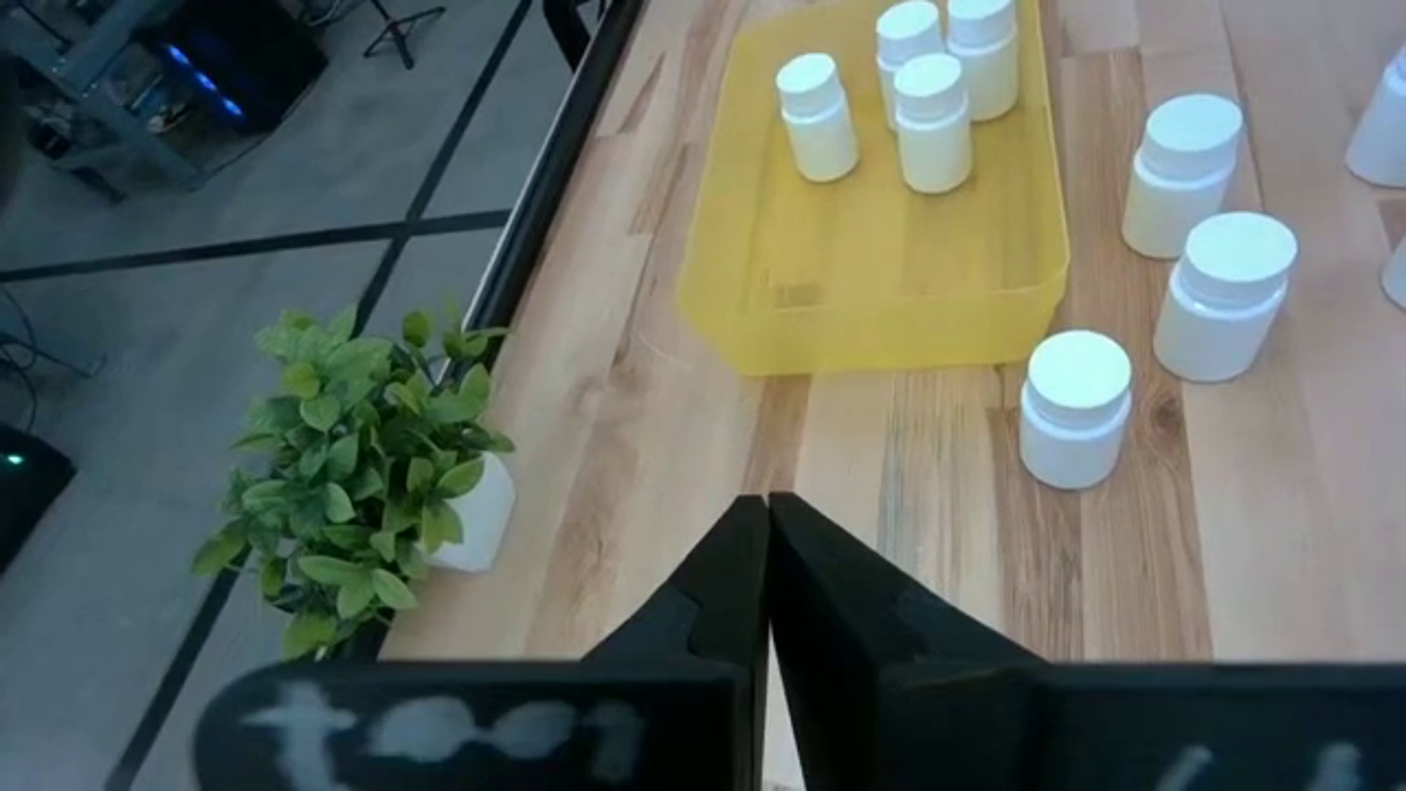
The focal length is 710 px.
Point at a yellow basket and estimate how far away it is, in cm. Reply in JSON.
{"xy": [851, 273], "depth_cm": 42.3}
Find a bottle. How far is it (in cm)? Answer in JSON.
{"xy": [1226, 286], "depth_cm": 27.1}
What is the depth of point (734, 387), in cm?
40.9
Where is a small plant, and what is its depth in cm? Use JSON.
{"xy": [374, 438], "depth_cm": 32.2}
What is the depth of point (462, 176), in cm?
207.3
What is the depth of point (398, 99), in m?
2.474
